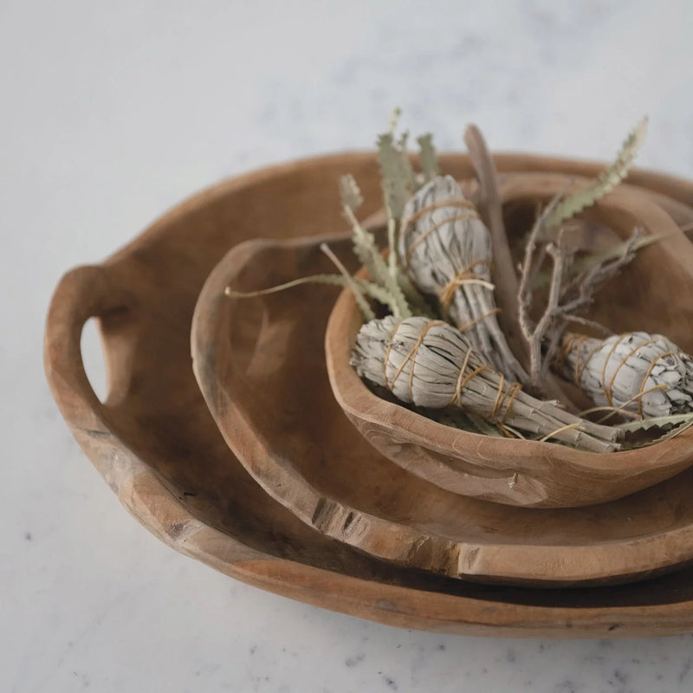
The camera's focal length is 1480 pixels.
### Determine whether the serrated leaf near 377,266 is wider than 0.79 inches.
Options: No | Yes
No

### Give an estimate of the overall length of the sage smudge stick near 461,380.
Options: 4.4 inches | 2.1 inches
4.4 inches

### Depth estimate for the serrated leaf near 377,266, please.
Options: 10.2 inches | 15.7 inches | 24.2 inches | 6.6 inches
24.2 inches

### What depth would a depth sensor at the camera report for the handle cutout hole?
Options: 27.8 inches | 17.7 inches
27.8 inches

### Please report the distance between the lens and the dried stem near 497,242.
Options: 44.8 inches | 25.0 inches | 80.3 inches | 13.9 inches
25.0 inches

